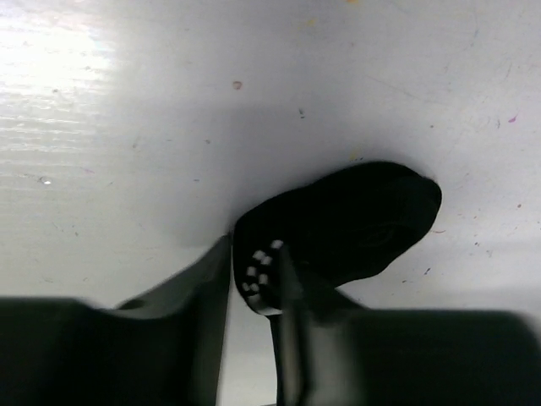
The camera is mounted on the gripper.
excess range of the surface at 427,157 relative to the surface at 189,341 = 7.8 centimeters
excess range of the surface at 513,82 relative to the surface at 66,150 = 2.2 centimeters
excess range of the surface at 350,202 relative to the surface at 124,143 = 2.6 centimeters
